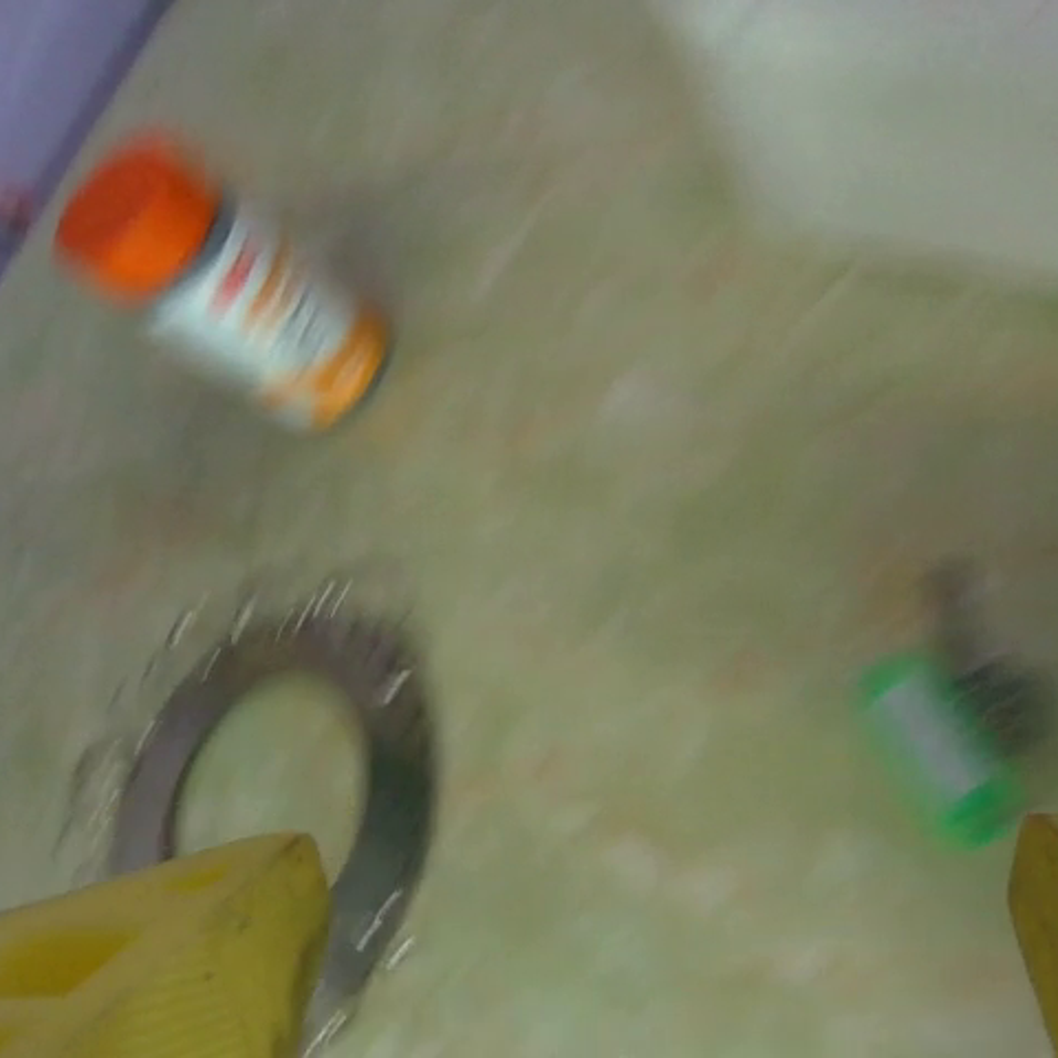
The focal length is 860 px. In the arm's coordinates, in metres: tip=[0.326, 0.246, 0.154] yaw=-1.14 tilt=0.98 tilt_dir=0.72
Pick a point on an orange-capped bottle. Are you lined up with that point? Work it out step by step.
Orange-capped bottle: at (153, 232)
Going straight down, the gripper lands at: (892, 924)
Gap right in the image ≈ -0.176 m
Gap up in the image ≈ 0.196 m
Image right, in the arm's axes = (cos(yaw), sin(yaw)) = (cos(-1.14), sin(-1.14)) = (0.418, -0.909)
Image up, in the arm's axes = (-sin(yaw), cos(yaw)) = (0.909, 0.418)
Move = gap right × image right + gap up × image up = -0.176 × (0.418, -0.909) + 0.196 × (0.909, 0.418) = (0.105, 0.242) m
New position = tip + move = (0.326, 0.246) + (0.105, 0.242) = (0.431, 0.488) m
Length of the move = √(0.105² + 0.242²) = 0.264 m
Lined up (within 0.02 m)? 0.264 ≥ 0.02, so no
